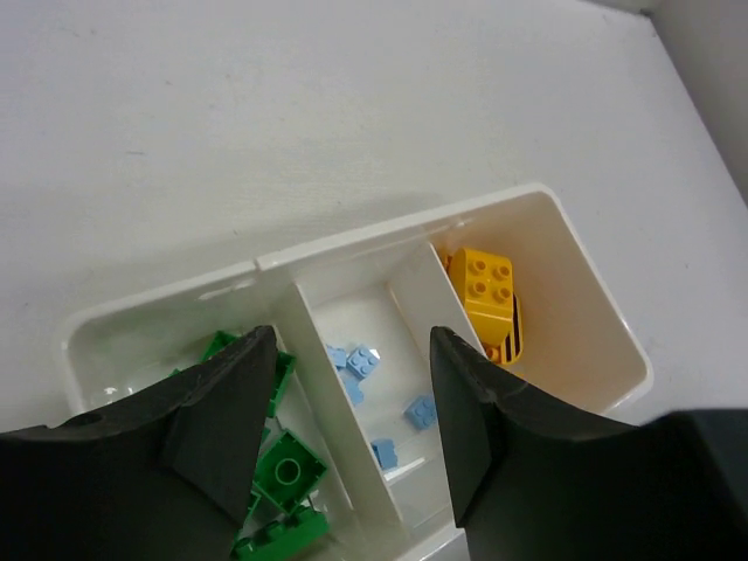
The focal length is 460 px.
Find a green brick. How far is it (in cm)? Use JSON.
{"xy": [289, 472], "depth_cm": 23.9}
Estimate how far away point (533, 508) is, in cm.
6.2
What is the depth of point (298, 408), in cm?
27.1
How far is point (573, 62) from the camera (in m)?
0.542
